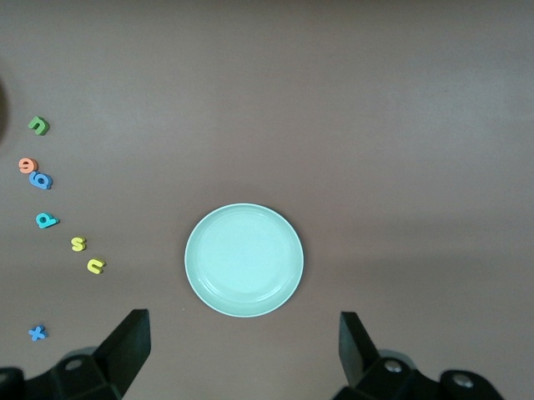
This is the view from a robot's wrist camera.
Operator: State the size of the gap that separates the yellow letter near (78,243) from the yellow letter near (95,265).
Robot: About 2.2 centimeters.
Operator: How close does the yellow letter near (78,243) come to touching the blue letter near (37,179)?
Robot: About 9.3 centimeters.
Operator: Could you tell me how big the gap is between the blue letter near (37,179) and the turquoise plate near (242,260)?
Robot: About 25.3 centimeters.
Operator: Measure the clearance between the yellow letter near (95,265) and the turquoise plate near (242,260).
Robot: About 14.8 centimeters.
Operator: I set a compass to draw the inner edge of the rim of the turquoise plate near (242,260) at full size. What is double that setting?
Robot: About 18.8 centimeters.
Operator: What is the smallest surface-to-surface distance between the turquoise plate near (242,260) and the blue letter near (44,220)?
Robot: About 22.9 centimeters.
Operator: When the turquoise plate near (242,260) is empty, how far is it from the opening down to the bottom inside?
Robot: About 1.8 centimeters.
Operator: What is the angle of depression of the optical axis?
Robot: About 82°.
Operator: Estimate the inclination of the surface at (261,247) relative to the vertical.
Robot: About 89°.
